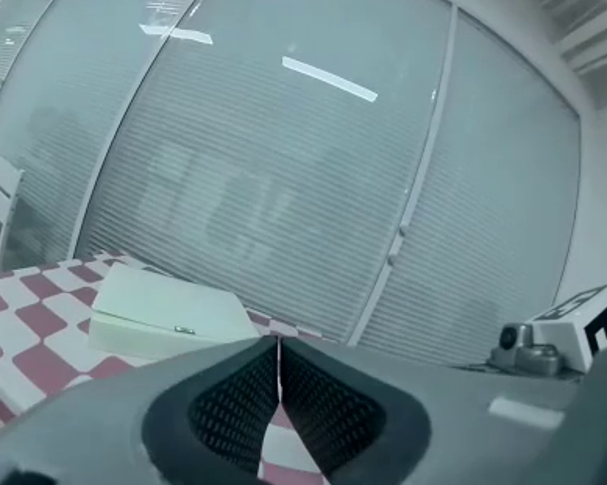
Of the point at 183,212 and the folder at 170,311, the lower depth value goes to the folder at 170,311.
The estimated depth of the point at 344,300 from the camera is 80 cm.
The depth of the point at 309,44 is 71 cm.
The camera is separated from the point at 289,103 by 73 cm.
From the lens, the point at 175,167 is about 71 cm away.
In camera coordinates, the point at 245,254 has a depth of 76 cm.
